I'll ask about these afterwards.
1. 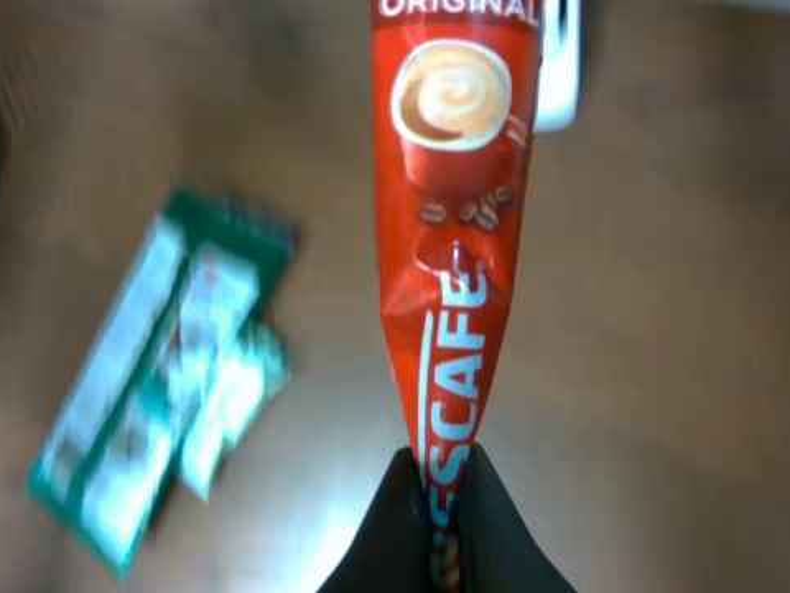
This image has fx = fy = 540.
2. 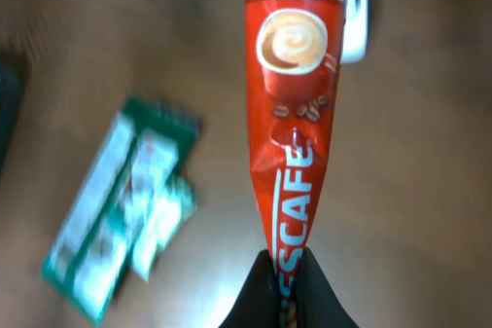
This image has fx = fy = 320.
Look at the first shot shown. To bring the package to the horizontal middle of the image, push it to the right.
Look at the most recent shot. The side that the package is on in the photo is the left.
